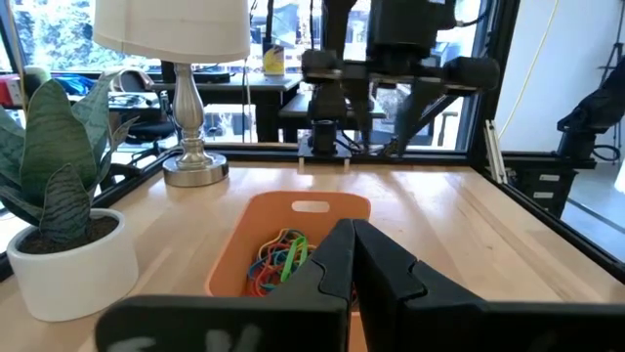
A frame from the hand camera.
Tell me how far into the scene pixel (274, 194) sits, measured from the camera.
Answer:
0.393 m.
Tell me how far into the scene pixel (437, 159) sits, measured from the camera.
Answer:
0.752 m.
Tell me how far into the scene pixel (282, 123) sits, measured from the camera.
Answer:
1.304 m.
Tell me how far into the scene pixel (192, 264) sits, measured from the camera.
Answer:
0.388 m.
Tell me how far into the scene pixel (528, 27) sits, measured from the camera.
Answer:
2.047 m.
